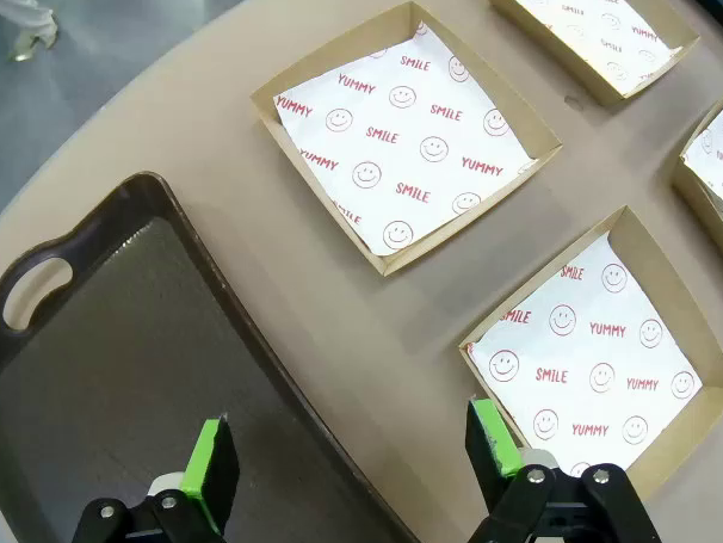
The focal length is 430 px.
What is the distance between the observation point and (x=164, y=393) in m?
0.25

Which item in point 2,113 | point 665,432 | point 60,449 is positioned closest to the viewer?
point 665,432

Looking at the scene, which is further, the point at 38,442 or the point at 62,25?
the point at 62,25

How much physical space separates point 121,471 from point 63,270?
15.4cm

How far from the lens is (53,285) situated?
27.2 cm

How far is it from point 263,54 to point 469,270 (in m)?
0.22

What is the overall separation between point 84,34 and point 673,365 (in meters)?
1.94

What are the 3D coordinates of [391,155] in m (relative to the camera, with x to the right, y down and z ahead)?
(0.019, -0.073, 0.266)

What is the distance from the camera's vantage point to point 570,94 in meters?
0.27

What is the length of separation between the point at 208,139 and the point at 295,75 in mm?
76

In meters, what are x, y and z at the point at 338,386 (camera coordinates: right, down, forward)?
(-0.013, 0.066, 0.245)

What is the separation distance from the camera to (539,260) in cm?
24.9

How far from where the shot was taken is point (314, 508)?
0.23 m

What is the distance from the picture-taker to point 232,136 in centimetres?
28.1

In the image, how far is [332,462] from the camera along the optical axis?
0.763 ft

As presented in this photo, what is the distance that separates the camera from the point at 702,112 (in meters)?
0.26

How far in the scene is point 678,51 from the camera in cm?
25.8

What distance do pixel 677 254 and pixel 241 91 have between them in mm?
328

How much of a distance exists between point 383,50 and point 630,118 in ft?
0.61

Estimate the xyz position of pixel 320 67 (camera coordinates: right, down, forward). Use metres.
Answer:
(-0.027, -0.138, 0.269)

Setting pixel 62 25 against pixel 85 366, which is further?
pixel 62 25

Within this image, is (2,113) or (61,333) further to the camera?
(2,113)

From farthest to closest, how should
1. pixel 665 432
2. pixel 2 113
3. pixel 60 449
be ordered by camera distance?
pixel 2 113 → pixel 60 449 → pixel 665 432
